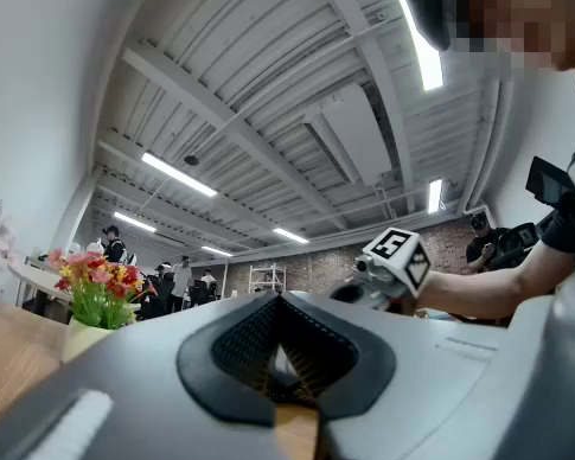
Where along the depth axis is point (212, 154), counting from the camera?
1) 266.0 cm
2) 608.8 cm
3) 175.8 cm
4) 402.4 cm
1
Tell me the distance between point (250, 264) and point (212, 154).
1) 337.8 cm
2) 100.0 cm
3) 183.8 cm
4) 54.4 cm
1
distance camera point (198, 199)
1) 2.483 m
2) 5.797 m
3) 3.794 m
3
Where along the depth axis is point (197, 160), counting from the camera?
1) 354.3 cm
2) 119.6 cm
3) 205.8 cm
3
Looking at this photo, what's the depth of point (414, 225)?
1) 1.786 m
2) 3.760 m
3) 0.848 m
2
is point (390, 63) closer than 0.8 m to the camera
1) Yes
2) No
2
